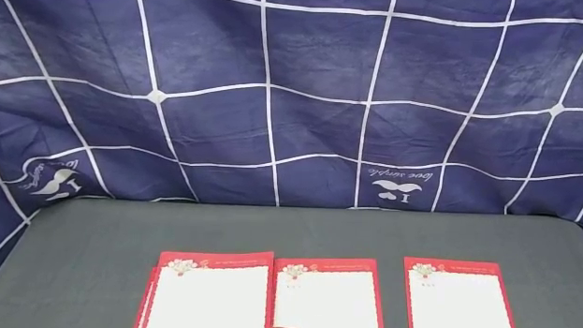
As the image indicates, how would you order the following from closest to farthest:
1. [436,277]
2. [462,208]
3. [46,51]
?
[46,51] < [436,277] < [462,208]

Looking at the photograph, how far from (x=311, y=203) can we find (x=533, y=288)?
43.0 centimetres

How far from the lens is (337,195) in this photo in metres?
0.833

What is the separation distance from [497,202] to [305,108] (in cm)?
44.5

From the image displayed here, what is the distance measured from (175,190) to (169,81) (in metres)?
0.330

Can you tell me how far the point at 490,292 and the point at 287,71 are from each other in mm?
517

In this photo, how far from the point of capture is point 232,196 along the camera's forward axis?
0.819 meters

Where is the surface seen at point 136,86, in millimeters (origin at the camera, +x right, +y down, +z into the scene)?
(-200, -113, 600)

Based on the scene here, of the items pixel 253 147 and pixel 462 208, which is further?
pixel 462 208

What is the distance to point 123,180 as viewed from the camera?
0.816 meters

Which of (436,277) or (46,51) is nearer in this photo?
(46,51)

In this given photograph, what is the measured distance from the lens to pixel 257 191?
80.4 cm

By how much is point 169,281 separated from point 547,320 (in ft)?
1.936

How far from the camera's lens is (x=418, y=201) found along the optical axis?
80.1 cm

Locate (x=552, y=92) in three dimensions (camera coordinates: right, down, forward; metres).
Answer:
(0.387, -0.118, 0.584)

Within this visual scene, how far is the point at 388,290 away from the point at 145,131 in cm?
46.7

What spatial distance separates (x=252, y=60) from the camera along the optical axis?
2.016 ft

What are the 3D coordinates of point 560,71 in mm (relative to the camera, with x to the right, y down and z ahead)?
(388, -148, 566)

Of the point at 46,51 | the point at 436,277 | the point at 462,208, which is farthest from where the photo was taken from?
the point at 462,208

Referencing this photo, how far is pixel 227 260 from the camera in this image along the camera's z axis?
716 millimetres

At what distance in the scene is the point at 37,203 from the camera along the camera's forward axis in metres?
0.789

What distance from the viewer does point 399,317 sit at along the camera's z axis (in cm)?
66.1
